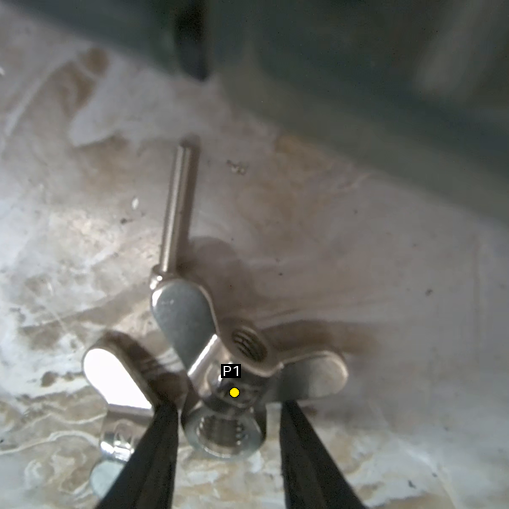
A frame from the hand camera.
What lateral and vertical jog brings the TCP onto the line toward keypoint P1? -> Right: 2 mm and up: 25 mm
